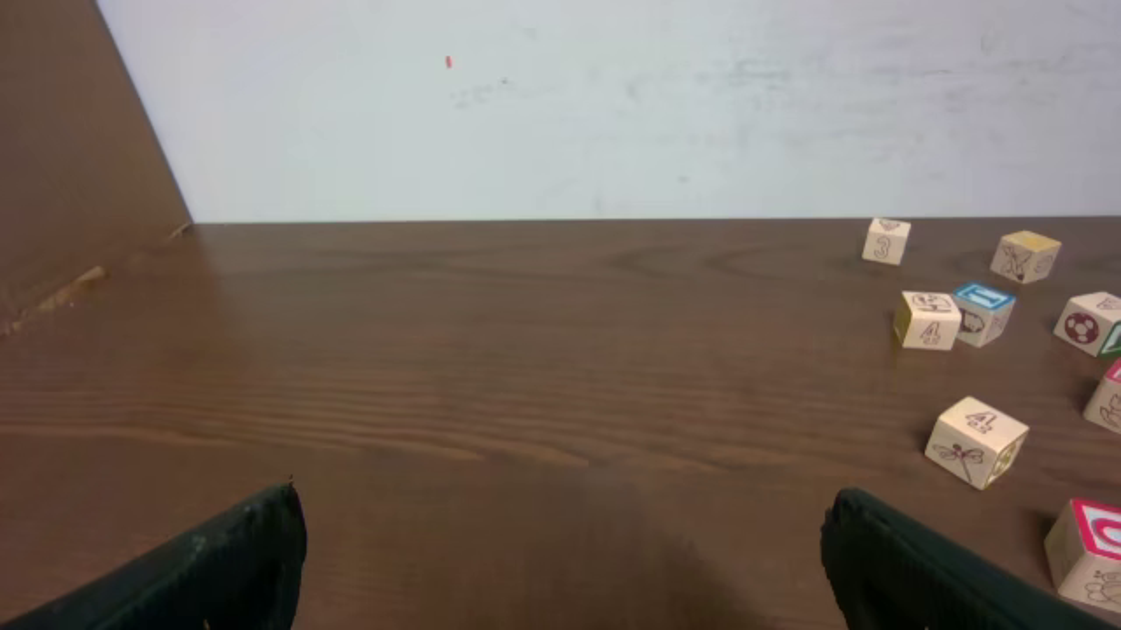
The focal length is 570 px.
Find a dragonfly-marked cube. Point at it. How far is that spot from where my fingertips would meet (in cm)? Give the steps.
Where the fingertips would meet: pixel (558, 517), depth ~ 9.5 cm
Dragonfly-marked cube: pixel (978, 436), depth ~ 28.1 cm
Ahead = object depth - fingertip depth = 28.1 - 9.5 = 18.6 cm
Right of the fingertips ~ 20.7 cm
Down from the fingertips ~ 2.6 cm
Distance = sqrt(ahead**2 + right**2 + down**2) = sqrt(18.6**2 + 20.7**2 + 2.6**2) = 28.0 cm
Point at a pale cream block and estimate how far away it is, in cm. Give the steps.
Pixel: (885, 244)
Edge pixels: (882, 261), (891, 218)
Apparent size = sqrt((891 - 882)**2 + (261 - 218)**2) = 44 px
Real size ~ 3.7 cm
Depth = focal length * real size / apparent size = 570 * 3.7 / 44 = 47.9 cm
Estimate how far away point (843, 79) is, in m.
0.511
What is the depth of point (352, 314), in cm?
48.0
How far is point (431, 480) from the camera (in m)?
0.319
